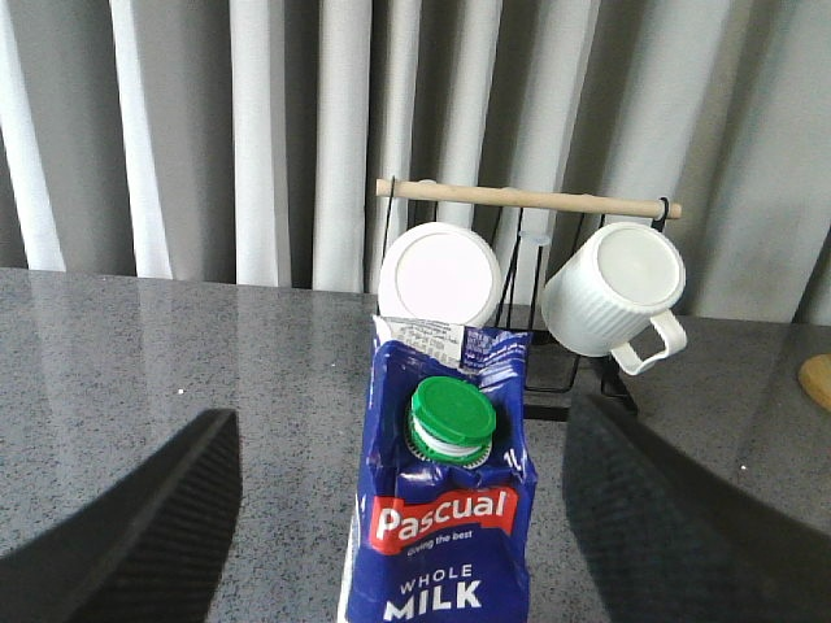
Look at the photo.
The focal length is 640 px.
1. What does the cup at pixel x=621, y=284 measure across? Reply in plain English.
To grasp the cup at pixel x=621, y=284, the gripper must open about 98 mm.
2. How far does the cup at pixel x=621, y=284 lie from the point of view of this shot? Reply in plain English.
Looking through the camera, the cup at pixel x=621, y=284 is about 455 mm away.
